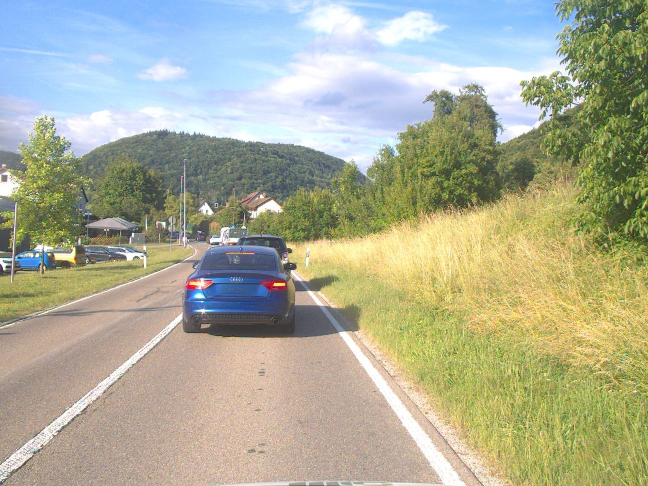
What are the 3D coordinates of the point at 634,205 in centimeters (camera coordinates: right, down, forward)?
(585, -67, 1250)

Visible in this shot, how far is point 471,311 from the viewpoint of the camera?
10.5 m

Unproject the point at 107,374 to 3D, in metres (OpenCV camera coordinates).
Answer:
(-2.42, 1.41, 7.27)

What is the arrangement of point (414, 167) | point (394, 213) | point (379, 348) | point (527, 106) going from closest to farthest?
1. point (379, 348)
2. point (527, 106)
3. point (394, 213)
4. point (414, 167)

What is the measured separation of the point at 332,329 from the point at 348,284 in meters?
7.33

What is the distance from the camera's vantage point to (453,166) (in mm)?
41120

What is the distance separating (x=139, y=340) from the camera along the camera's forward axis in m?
9.68

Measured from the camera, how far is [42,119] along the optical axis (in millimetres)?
34123

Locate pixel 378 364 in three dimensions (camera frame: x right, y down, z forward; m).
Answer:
(0.68, 1.44, 8.17)

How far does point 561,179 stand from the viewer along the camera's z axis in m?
20.9

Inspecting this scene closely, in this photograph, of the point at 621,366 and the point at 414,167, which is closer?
the point at 621,366

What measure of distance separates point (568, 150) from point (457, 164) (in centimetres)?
2756

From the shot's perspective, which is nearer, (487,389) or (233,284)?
(487,389)

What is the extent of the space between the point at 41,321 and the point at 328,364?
20.5ft

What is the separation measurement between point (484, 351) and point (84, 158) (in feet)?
103

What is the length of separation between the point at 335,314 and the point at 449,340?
507cm

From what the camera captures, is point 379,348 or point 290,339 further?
point 290,339

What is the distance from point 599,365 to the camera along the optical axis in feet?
21.0

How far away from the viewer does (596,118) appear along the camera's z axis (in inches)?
569

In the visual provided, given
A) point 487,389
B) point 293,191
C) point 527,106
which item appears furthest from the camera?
point 293,191

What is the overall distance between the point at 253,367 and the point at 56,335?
4.07 metres

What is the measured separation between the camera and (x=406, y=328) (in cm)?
1001

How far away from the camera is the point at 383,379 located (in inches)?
285
